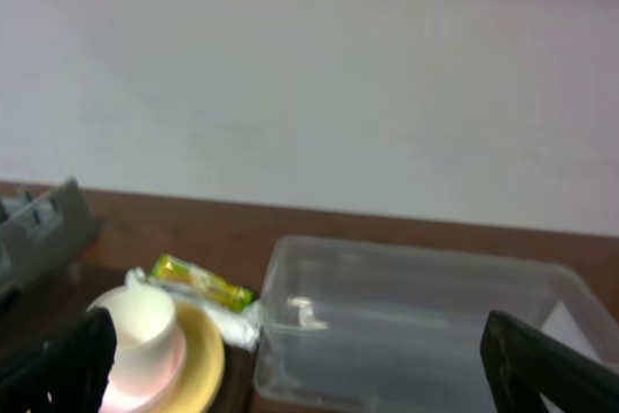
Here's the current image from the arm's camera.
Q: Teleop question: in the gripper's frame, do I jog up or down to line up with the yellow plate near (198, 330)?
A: down
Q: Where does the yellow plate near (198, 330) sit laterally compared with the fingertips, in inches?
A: left: 4.2 inches
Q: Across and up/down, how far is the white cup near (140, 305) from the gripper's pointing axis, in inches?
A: left: 5.8 inches, down: 6.4 inches
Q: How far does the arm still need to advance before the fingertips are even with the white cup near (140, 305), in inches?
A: ~8.2 inches
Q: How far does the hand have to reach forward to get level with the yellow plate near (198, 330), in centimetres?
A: ~24.1 centimetres
